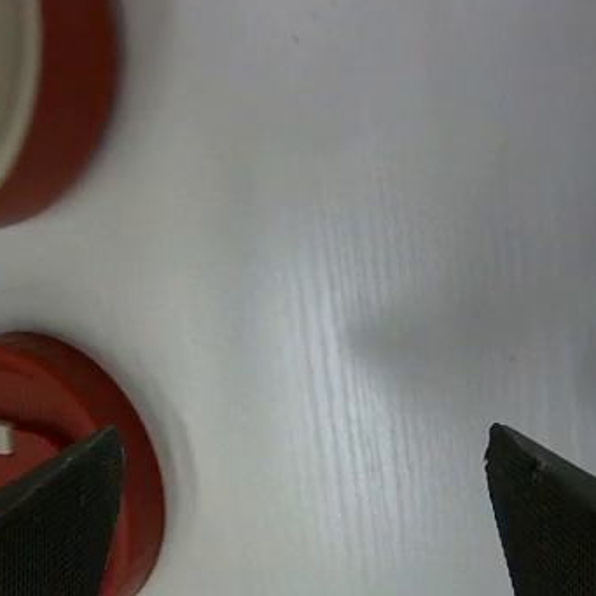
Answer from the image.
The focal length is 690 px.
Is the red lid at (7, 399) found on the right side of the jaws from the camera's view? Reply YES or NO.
NO
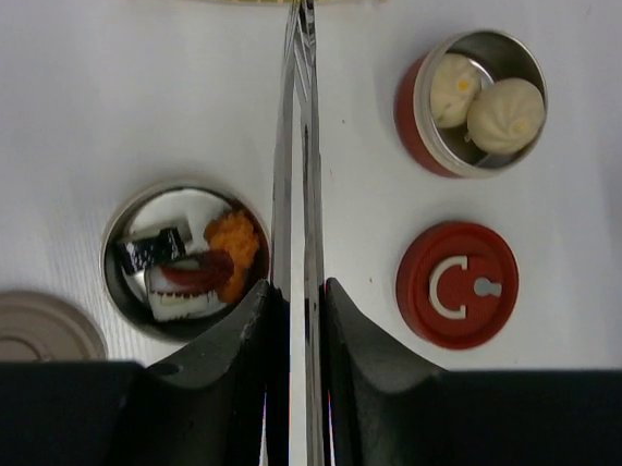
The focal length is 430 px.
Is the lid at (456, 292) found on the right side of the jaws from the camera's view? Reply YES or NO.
YES
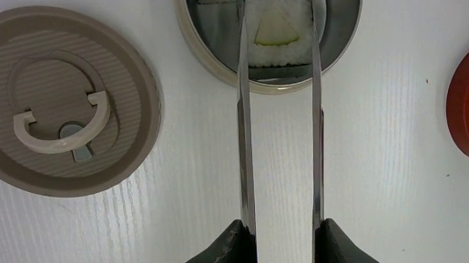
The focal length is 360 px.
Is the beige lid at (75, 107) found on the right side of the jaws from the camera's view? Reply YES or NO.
NO
